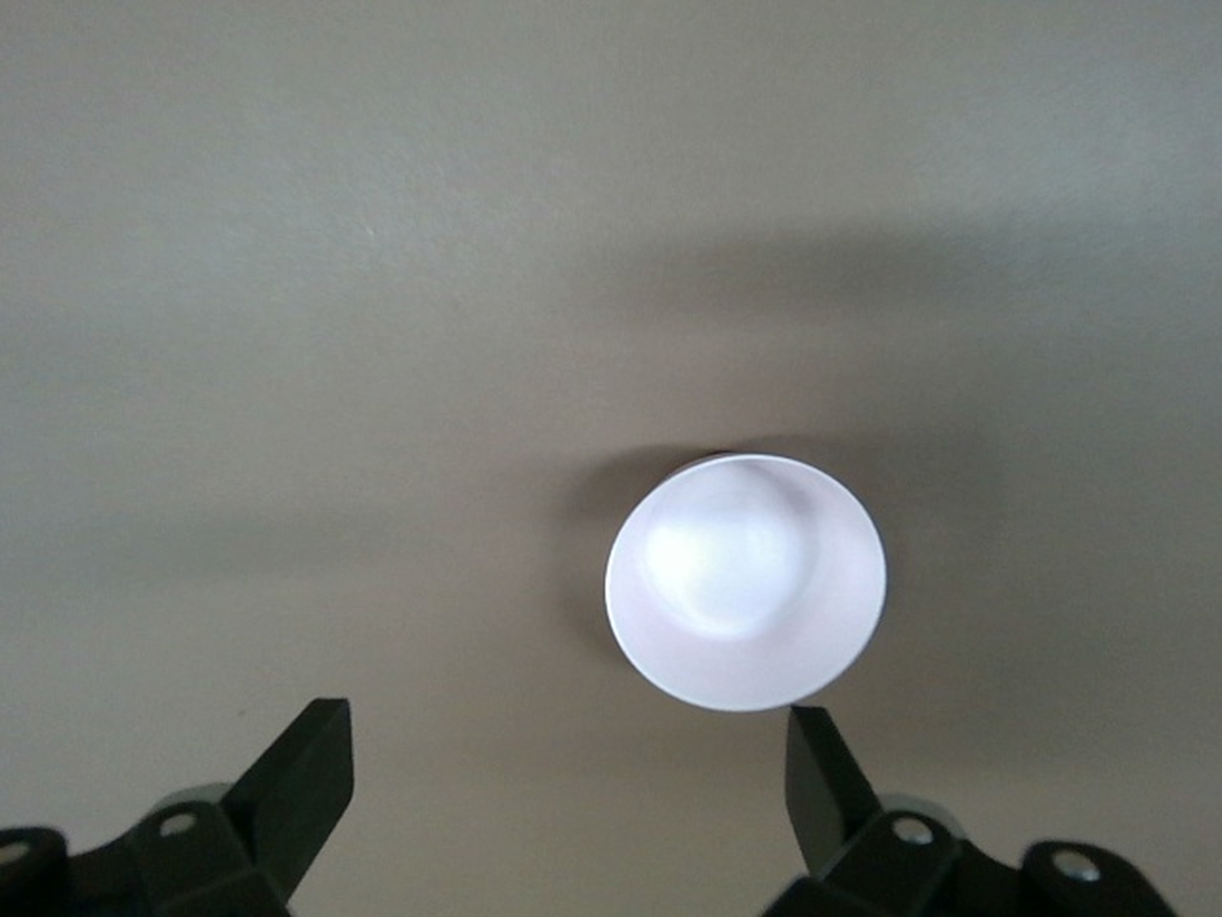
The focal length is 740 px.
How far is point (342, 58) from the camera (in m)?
0.297
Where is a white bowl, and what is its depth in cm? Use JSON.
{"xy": [749, 568], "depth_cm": 35.5}
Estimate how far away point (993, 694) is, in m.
0.375
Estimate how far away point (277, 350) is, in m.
0.329
